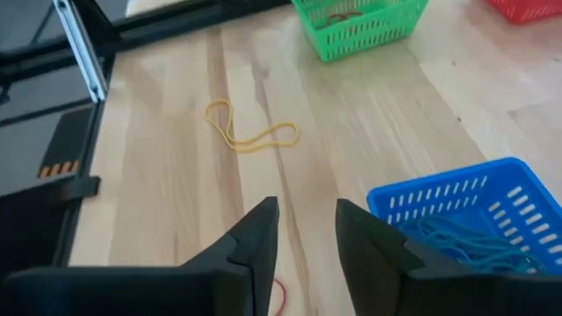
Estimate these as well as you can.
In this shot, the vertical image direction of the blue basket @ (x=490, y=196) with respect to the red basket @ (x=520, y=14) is down.
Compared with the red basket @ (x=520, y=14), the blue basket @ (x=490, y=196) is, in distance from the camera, closer.
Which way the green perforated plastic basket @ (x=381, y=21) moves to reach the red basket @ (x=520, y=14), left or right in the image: right.
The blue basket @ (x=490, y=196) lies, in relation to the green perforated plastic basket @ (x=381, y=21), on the right side of it in the image.
